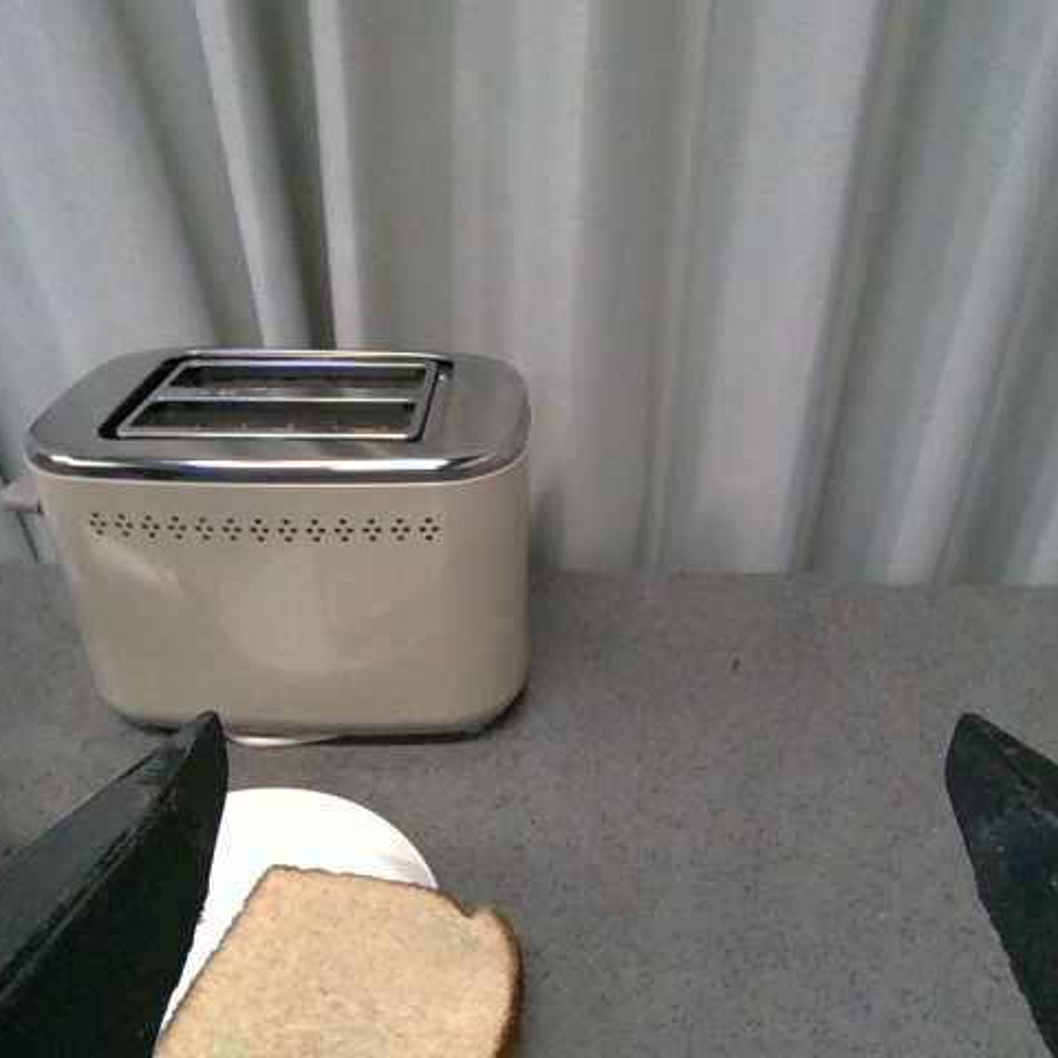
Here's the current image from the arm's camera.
Tell me the distance from the viewpoint to the toaster at (287, 554). No need to be exact.
Answer: 424 millimetres from the camera.
Range to the bread at (353, 970)? No need to be exact.
Answer: The bread at (353, 970) sits about 356 millimetres away.
What does the toaster at (287, 554) measure across? No need to be exact.
Answer: 234 millimetres, roughly.
Camera distance of the pale curtain at (783, 265)? No need to be exact.
Answer: 548 millimetres or so.
